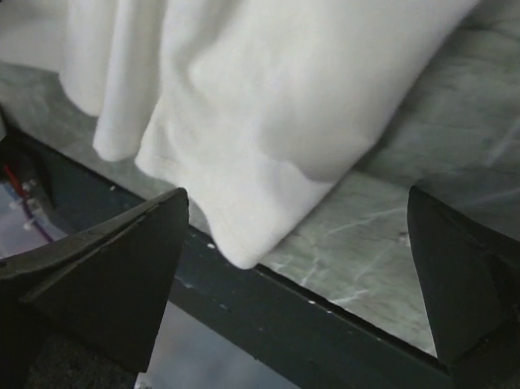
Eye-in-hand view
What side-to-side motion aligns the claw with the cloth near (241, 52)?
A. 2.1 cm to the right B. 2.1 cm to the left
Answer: B
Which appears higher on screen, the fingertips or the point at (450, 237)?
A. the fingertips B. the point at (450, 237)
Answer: A
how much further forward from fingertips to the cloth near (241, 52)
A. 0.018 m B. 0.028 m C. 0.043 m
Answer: C
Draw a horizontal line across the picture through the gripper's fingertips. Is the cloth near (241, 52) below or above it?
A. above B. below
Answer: A
